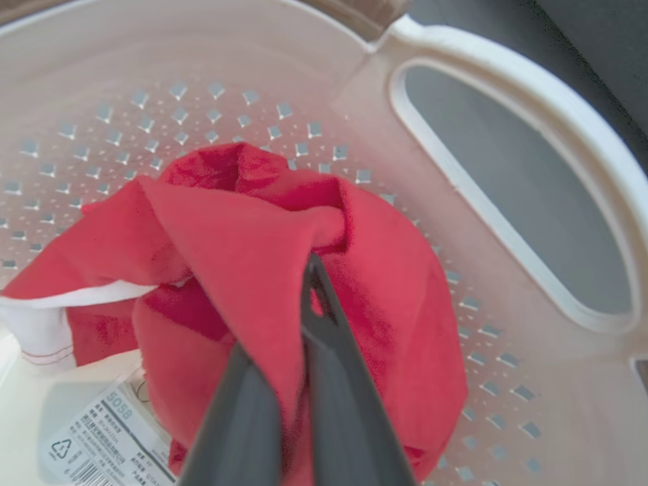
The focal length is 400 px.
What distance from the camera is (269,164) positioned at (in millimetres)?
146

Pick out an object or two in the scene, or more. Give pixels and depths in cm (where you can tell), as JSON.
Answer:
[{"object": "red clothing", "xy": [240, 224]}, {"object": "basket", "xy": [28, 77], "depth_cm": 10.1}]

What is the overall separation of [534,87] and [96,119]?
0.418ft

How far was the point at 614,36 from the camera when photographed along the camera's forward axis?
25.4cm

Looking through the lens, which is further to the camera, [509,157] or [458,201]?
[509,157]

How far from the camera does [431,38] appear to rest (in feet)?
0.297

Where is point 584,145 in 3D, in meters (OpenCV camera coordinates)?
(0.053, -0.020, 0.082)

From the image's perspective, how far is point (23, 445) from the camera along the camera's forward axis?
0.594ft

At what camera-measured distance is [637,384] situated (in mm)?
105

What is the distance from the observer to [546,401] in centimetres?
12.8

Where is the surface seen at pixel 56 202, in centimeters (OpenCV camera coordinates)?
(-10.6, -1.6, 15.1)

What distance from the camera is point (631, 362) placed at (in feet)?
0.345

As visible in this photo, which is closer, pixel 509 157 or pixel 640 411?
pixel 640 411

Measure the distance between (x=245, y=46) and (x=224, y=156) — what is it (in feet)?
0.151

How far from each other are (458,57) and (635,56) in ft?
0.809

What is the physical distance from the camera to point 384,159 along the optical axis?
0.400ft

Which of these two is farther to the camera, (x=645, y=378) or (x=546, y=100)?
(x=645, y=378)

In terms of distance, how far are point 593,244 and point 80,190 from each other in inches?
13.80
